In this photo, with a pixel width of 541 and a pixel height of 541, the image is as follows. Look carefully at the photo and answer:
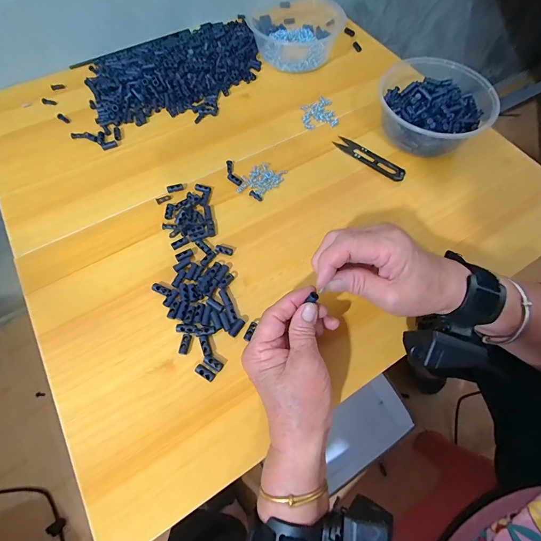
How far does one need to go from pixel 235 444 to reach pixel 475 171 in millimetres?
406

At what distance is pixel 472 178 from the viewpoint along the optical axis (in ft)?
1.236

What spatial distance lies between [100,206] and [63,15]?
28.2 centimetres

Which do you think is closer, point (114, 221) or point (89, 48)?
point (114, 221)

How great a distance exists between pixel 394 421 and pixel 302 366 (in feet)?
1.926

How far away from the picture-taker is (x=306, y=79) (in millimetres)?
450

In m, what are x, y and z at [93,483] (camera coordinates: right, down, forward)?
(-0.132, 0.159, 0.251)

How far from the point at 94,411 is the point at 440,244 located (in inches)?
14.50

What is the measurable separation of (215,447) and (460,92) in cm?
47.0

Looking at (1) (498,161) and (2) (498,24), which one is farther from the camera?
(2) (498,24)

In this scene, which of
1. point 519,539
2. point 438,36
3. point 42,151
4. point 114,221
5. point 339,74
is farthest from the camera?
point 438,36

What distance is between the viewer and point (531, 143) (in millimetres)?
1037

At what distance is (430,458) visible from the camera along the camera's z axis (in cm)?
55.5

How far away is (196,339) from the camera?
29.6 centimetres

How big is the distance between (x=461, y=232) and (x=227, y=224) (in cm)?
26.1

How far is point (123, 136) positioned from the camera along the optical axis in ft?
1.344

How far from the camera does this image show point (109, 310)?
31.4cm

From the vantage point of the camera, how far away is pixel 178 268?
1.071 feet

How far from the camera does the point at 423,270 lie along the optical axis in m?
0.221

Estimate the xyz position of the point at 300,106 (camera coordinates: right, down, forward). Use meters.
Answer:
(0.043, -0.227, 0.427)

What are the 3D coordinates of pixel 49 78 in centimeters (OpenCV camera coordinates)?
(-30.5, -26.8, 45.0)

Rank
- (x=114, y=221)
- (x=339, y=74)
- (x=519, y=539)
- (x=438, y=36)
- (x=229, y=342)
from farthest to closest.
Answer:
(x=438, y=36) > (x=339, y=74) > (x=114, y=221) > (x=229, y=342) > (x=519, y=539)

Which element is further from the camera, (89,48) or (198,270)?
(89,48)
